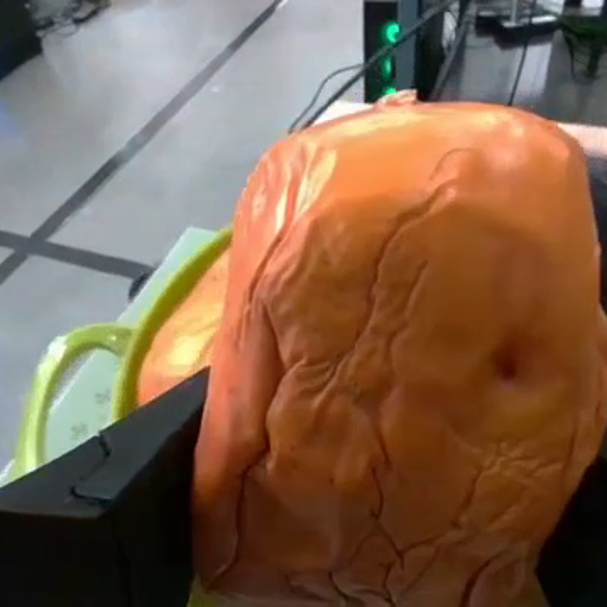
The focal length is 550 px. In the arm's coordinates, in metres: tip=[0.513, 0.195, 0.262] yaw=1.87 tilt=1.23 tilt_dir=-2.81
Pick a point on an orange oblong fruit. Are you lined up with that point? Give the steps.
Orange oblong fruit: pixel (420, 320)
Going straight down, the gripper lands at: (355, 402)
Offset right in the picture ≈ 0.007 m
Offset up in the picture ≈ -0.023 m (measured parallel to the ground, though from here the point appears above the landing spot)
Picture right, in the arm's axes = (cos(yaw), sin(yaw)) = (cos(1.87), sin(1.87)) = (-0.295, 0.956)
Picture up, in the arm's axes = (-sin(yaw), cos(yaw)) = (-0.956, -0.295)
Move = offset right × picture right + offset up × picture up = 0.007 × (-0.295, 0.956) + (-0.023) × (-0.956, -0.295) = (0.020, 0.013) m
New position = tip + move = (0.513, 0.195) + (0.020, 0.013) = (0.533, 0.208) m
Length of the move = √(0.020² + 0.013²) = 0.024 m
Lined up (within 0.02 m)? 0.024 ≥ 0.02, so no
